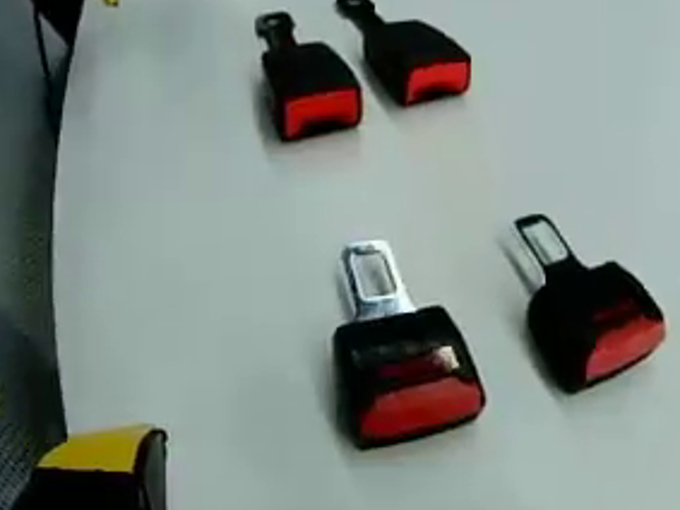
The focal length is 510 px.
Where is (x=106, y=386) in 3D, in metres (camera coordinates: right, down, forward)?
(-0.107, 0.061, 0.210)

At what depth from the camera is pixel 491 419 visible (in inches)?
7.99

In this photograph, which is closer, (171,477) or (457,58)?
(171,477)

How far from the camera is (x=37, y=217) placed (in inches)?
11.03

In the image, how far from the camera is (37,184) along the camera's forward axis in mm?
294

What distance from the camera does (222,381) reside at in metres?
0.214

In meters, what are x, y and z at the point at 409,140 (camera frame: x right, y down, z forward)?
(0.042, -0.069, 0.301)

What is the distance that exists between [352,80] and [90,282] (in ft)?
0.607

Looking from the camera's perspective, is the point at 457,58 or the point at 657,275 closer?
the point at 657,275

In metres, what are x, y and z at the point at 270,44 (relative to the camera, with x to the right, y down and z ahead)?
(-0.056, -0.153, 0.353)

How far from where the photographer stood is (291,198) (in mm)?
274

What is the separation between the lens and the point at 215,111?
12.46 inches

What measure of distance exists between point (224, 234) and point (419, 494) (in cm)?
15.6

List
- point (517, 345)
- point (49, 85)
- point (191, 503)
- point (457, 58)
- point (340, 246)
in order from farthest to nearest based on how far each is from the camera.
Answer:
point (49, 85) → point (457, 58) → point (340, 246) → point (517, 345) → point (191, 503)

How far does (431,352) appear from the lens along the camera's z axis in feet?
0.620

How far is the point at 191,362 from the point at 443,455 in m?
0.115

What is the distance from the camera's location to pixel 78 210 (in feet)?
0.878

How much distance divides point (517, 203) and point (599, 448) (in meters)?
0.143

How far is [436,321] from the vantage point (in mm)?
198

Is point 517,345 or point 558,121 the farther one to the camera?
point 558,121

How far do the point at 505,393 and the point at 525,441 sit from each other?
0.024m

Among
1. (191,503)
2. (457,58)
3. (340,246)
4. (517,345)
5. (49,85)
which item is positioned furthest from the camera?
(49,85)

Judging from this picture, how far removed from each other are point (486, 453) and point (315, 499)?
0.072 m
